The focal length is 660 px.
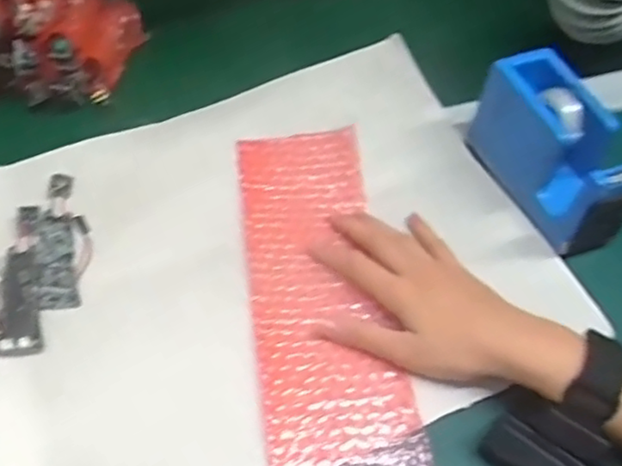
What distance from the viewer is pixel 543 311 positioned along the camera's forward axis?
495mm

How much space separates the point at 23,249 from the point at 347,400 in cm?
25.3

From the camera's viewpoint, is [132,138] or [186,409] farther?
[132,138]

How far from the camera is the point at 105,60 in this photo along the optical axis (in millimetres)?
579

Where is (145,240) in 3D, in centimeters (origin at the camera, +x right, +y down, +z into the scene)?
(-12.3, 0.5, 47.9)

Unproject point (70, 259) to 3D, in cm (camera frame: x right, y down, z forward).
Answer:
(-17.5, 1.9, 46.3)

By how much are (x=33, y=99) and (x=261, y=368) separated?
34.1 cm

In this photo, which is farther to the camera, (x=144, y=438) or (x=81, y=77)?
(x=81, y=77)

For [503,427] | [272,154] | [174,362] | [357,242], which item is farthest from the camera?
[272,154]

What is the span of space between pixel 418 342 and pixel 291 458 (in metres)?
0.107

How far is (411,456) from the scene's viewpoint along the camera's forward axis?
1.252ft

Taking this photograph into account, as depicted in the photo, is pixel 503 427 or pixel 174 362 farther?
pixel 174 362

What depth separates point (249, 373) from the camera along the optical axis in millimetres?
413

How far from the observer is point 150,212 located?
1.615 feet

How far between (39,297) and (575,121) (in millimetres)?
378

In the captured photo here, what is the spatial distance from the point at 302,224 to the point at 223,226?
59 millimetres

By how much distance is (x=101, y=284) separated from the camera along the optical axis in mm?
456

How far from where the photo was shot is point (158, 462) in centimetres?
38.5

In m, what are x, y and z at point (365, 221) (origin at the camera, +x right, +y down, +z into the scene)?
(0.039, -0.008, 0.487)

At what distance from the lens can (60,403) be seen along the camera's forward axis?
1.339 feet

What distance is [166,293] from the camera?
457mm

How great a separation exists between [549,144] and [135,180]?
0.299 metres

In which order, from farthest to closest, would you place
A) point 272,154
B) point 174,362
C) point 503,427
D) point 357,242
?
point 272,154 > point 357,242 > point 174,362 > point 503,427
